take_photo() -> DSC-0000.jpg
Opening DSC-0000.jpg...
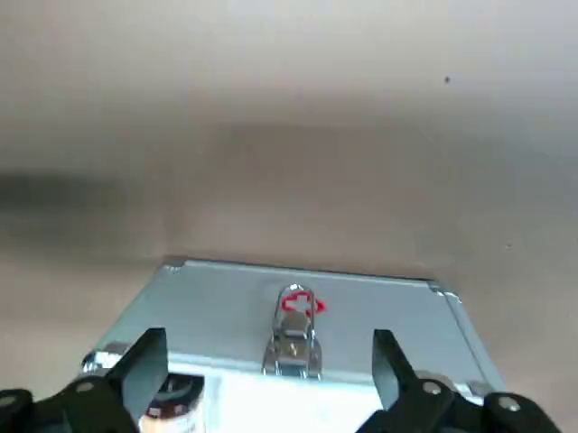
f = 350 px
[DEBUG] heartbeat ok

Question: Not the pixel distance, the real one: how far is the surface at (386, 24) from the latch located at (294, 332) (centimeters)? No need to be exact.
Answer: 20 centimetres.

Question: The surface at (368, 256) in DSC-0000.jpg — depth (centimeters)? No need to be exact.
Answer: 29 centimetres.

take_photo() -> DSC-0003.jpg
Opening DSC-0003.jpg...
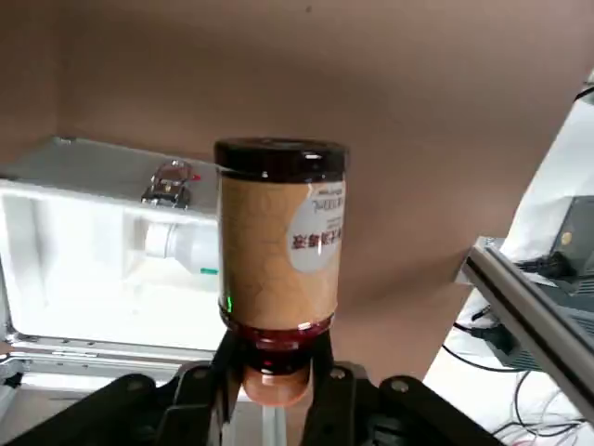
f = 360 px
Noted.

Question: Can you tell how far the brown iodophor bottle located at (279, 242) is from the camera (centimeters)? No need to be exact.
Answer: 11 centimetres.

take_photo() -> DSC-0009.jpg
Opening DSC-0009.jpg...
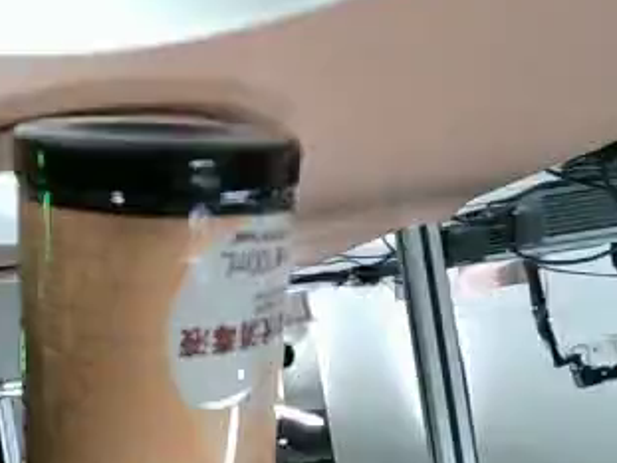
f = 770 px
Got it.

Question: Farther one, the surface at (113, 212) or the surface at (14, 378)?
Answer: The surface at (14, 378).

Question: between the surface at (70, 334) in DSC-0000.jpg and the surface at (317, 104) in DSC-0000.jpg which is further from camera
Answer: The surface at (70, 334) in DSC-0000.jpg.

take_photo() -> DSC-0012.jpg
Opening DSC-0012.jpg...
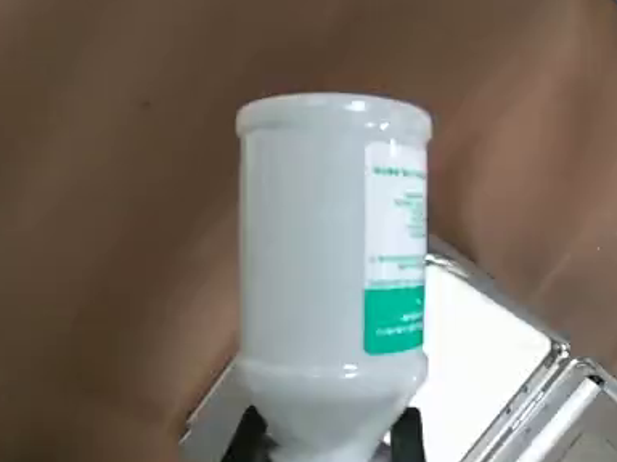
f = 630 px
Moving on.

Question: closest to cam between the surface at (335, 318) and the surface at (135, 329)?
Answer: The surface at (335, 318).

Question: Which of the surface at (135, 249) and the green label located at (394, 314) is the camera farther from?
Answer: The surface at (135, 249).

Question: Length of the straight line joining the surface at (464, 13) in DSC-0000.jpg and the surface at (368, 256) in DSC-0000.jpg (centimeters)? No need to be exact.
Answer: 18 centimetres.

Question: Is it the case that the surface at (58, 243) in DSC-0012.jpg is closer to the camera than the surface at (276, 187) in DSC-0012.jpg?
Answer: No.

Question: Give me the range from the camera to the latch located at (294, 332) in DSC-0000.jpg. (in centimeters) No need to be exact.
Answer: 22 centimetres.

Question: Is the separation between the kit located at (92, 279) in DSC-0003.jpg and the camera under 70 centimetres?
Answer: Yes.

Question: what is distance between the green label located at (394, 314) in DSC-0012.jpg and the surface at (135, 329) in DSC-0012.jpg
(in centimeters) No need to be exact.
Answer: 36 centimetres.

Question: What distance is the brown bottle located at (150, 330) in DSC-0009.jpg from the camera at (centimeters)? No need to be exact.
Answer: 11 centimetres.

